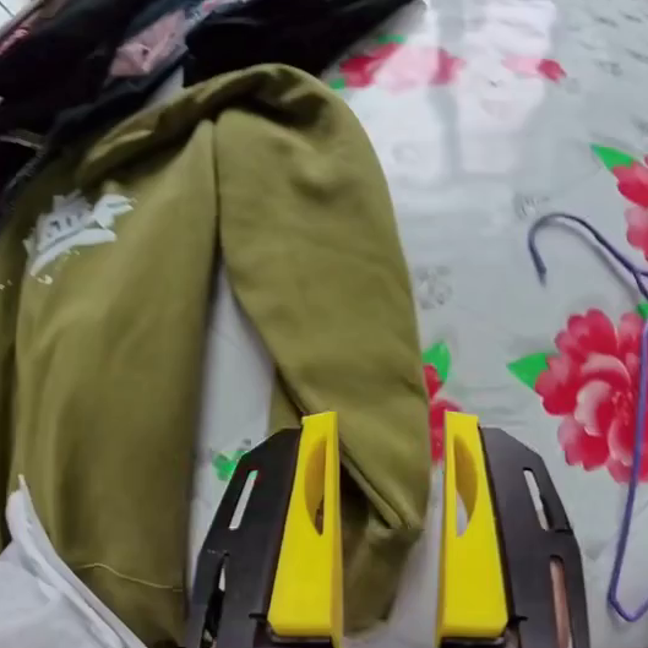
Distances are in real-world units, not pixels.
dist pixel (584, 214) to pixel (158, 444):
356 millimeters.
lens-to-pixel (599, 188) distance:
226 millimeters.
pixel (305, 254) camera depth:
244 millimeters.
depth to pixel (190, 472):
229 millimeters.
larger camera distance pixel (458, 173) or pixel (158, 444):
Pixel (458, 173).
pixel (584, 214) distance to camera:
220 millimeters.
